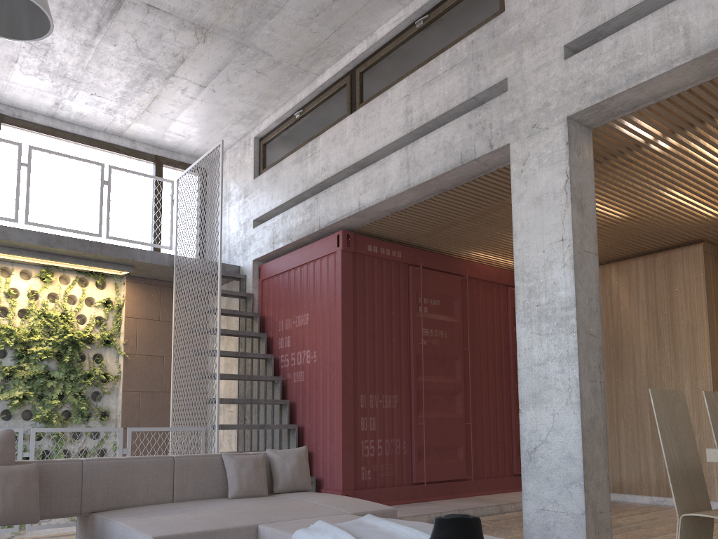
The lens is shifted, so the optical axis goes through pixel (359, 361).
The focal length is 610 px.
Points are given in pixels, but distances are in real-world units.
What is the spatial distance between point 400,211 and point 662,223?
302 cm

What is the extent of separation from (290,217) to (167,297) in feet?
7.78

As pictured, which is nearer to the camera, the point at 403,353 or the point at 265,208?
the point at 403,353

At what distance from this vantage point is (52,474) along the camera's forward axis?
3.93 m

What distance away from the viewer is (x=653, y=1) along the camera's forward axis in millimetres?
4127

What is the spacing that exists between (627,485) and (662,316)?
87.6 inches

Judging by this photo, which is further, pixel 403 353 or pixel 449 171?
pixel 403 353

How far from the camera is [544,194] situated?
4652 mm

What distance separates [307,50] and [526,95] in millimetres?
3020

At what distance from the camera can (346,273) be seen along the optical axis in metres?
6.90

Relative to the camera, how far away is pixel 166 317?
872 cm

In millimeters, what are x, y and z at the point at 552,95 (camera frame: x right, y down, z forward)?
(1461, -2013, 4650)

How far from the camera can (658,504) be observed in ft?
25.1

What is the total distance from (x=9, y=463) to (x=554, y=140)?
4.32 m

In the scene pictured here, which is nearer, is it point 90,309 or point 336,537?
point 336,537

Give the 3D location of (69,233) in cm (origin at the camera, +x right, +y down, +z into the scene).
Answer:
(-387, -172, 821)

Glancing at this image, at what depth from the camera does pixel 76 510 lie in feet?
13.1

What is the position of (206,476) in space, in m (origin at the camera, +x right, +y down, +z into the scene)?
(-1.13, 0.85, 4.57)

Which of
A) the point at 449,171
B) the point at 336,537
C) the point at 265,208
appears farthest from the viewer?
the point at 265,208

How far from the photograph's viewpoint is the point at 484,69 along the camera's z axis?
5210 millimetres

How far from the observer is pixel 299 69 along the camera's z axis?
7.15 meters

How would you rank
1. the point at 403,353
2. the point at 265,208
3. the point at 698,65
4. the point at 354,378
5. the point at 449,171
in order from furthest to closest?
the point at 265,208, the point at 403,353, the point at 354,378, the point at 449,171, the point at 698,65

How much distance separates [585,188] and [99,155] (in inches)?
268
